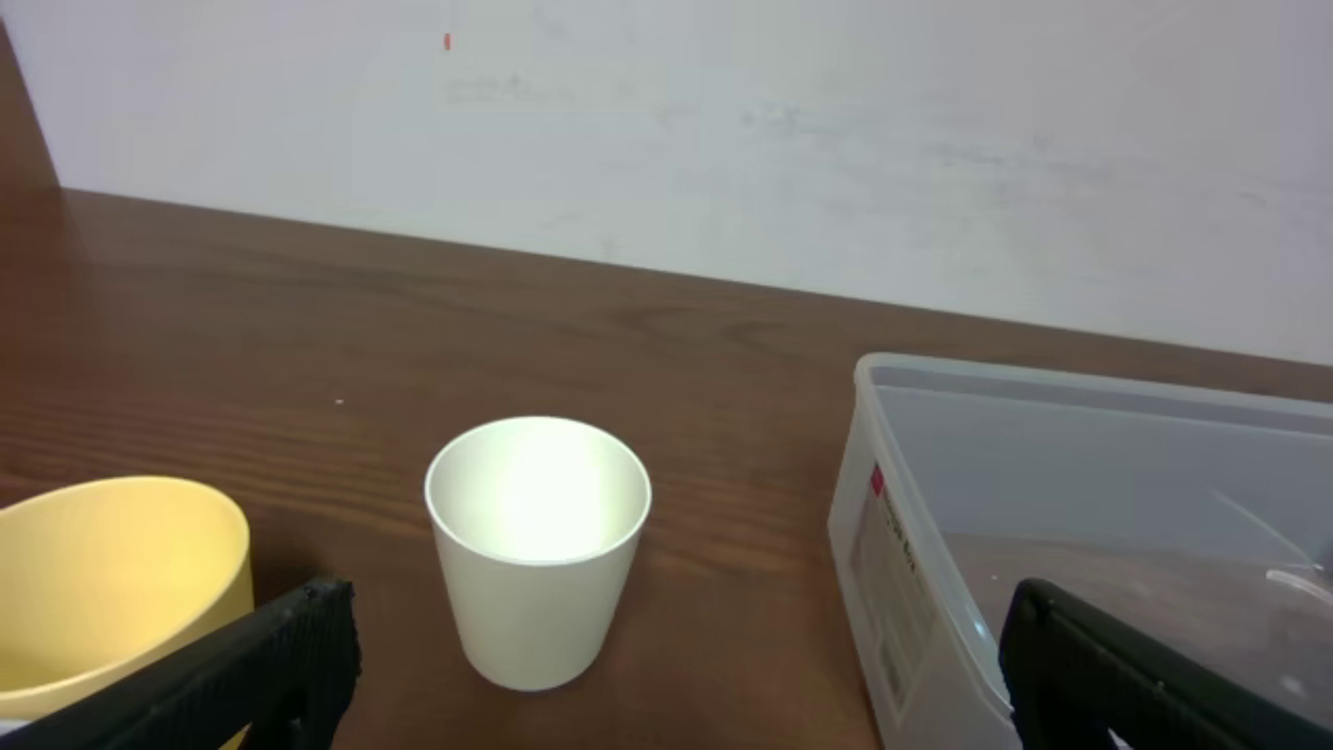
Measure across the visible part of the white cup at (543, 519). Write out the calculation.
True span ≈ 10.0 cm
Edge pixels: (520, 418), (579, 674)
Span in the image = √((579 − 520)² + (674 − 418)²) = 263 px
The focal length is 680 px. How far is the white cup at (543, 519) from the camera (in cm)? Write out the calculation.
Depth = focal length × true span / span in the image = 680 × 10.0 / 263 = 25.9 cm
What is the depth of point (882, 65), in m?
0.499
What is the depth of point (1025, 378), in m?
0.323
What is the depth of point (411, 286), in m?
0.523
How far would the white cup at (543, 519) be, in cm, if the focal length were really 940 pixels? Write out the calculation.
Depth = focal length × true span / span in the image = 940 × 10.0 / 263 = 35.7 cm
